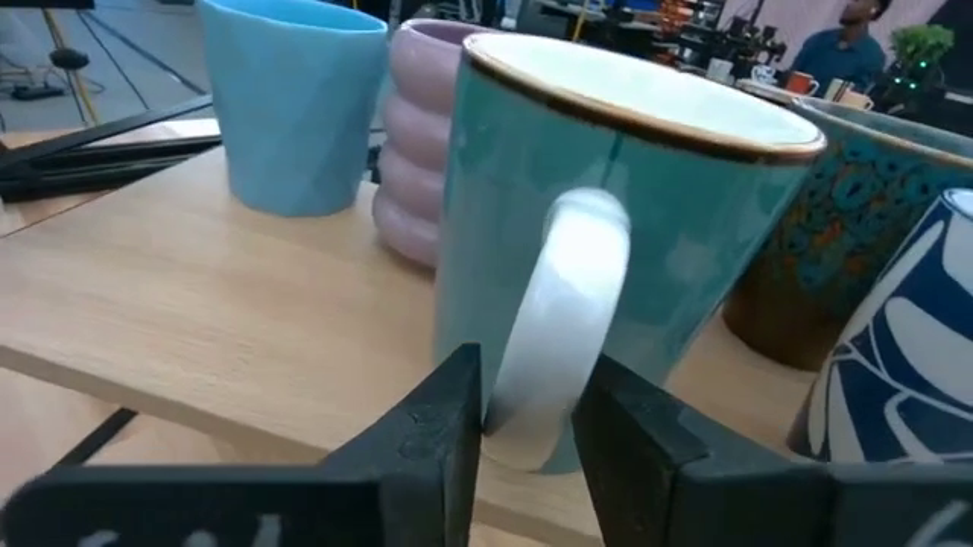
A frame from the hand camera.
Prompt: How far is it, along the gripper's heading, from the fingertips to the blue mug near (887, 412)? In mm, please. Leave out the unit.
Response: 23

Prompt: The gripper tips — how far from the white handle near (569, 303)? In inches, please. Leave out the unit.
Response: 1.4

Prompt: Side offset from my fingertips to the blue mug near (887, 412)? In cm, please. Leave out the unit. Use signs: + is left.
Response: -10.7

